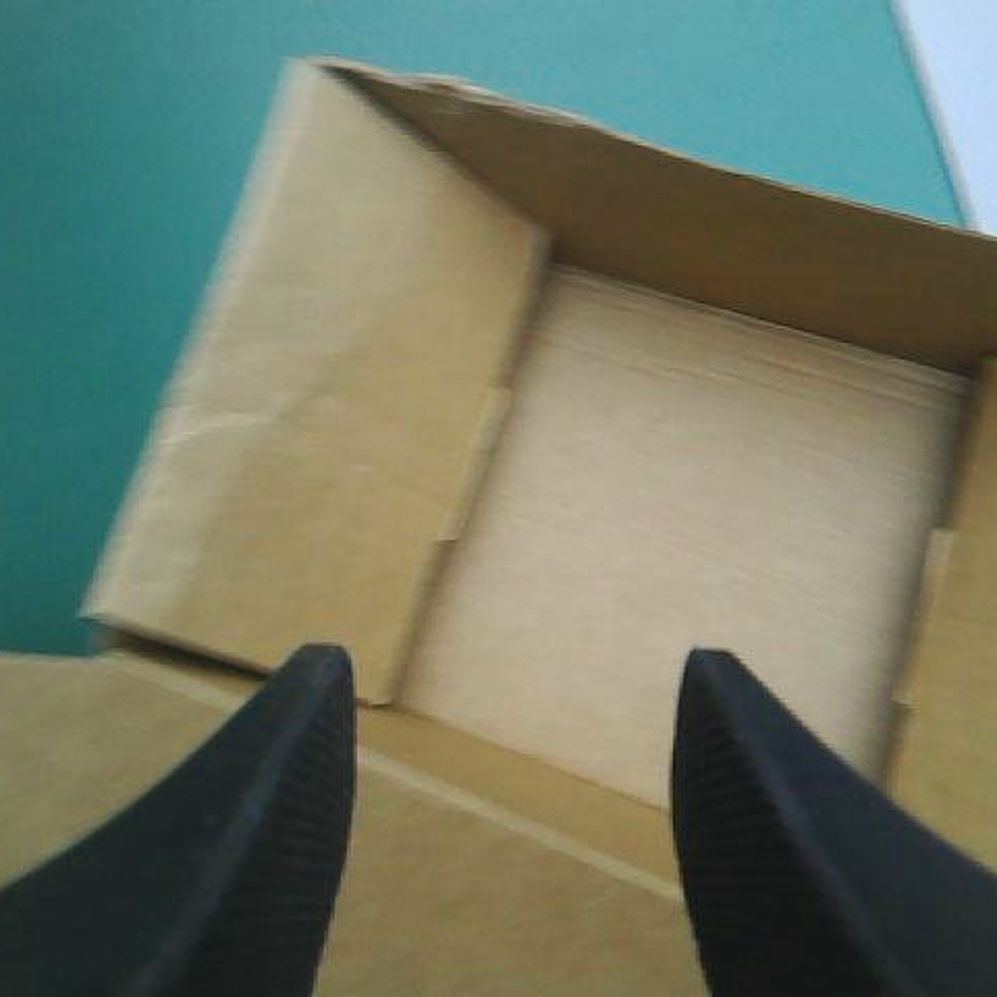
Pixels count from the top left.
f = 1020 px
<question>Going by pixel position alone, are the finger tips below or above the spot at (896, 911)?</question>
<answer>Above.</answer>
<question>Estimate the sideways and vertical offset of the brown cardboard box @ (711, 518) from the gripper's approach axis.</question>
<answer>Right 7.3 cm / down 8.1 cm.</answer>
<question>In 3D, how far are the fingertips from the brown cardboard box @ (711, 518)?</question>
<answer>Approximately 25.9 cm.</answer>
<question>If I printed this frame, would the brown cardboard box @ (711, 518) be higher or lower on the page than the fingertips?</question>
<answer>Higher.</answer>
